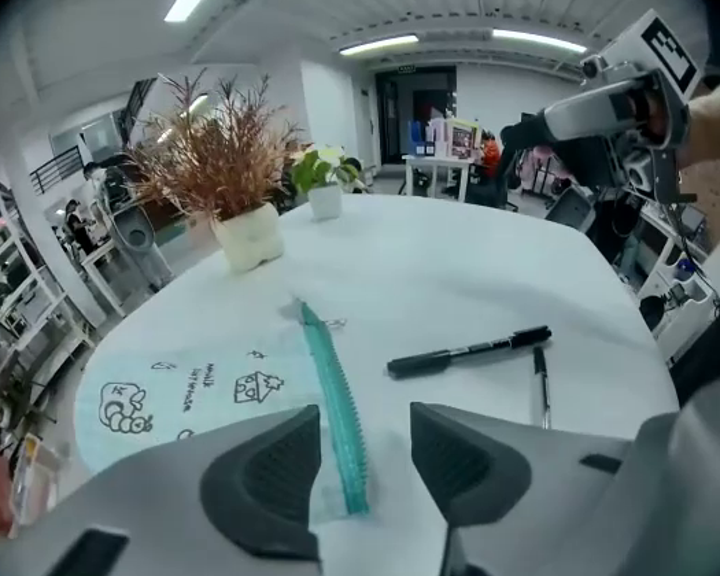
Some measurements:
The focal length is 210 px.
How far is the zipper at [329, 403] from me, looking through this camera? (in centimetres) 11.1
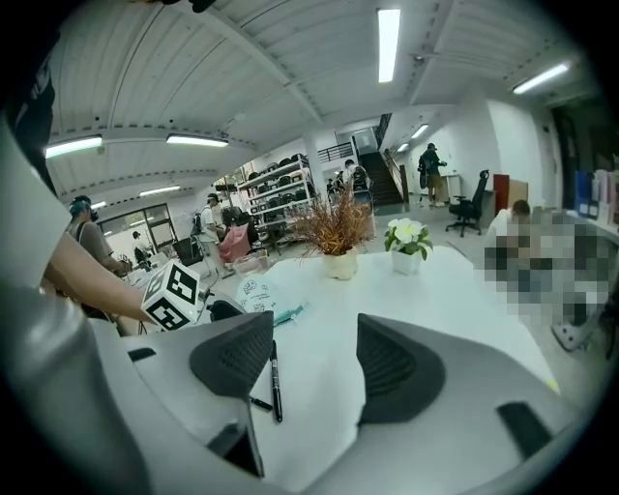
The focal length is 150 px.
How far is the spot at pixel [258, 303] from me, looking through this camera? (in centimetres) 33.7
